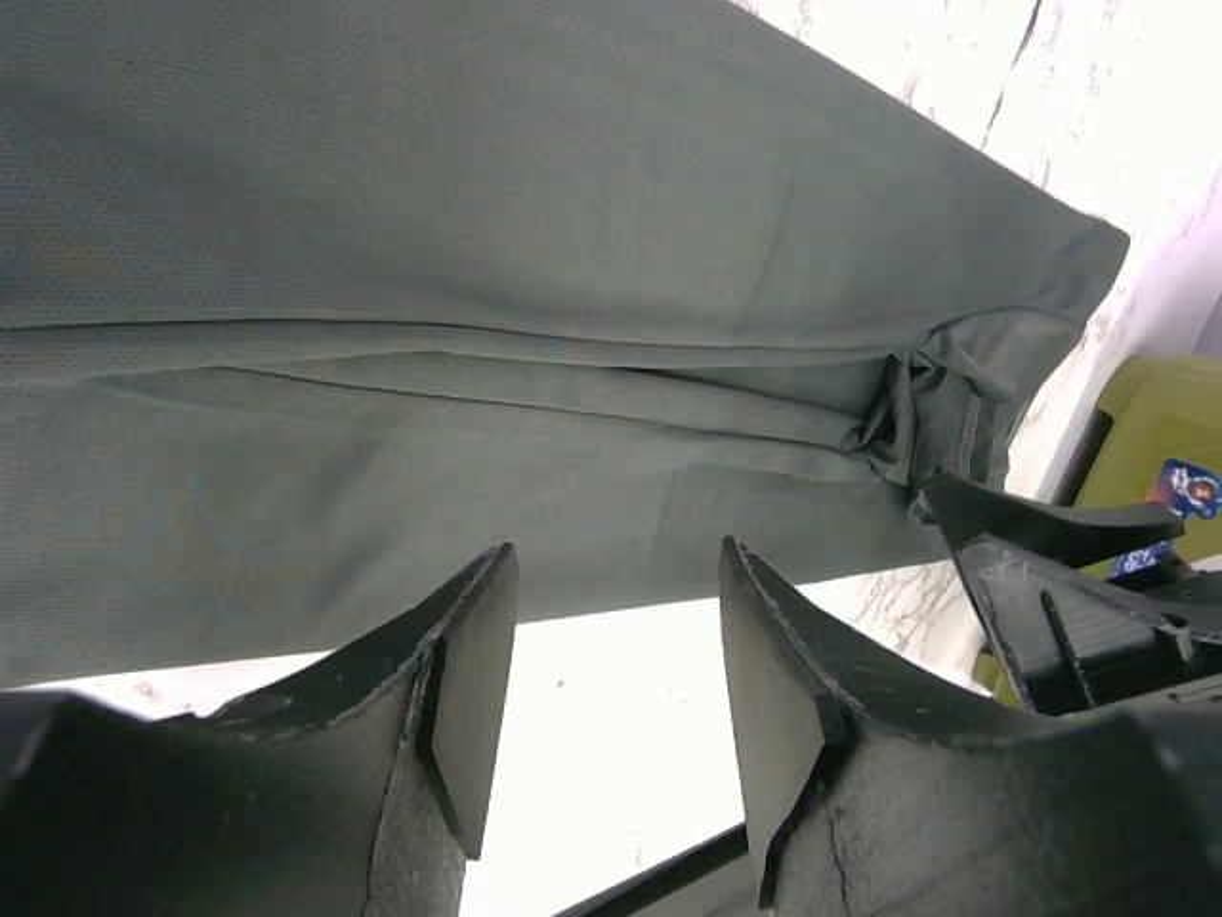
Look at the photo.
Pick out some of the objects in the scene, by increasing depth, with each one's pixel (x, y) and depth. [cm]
- dark green pants: [312, 310]; 19.6 cm
- olive green case: [1152, 411]; 56.7 cm

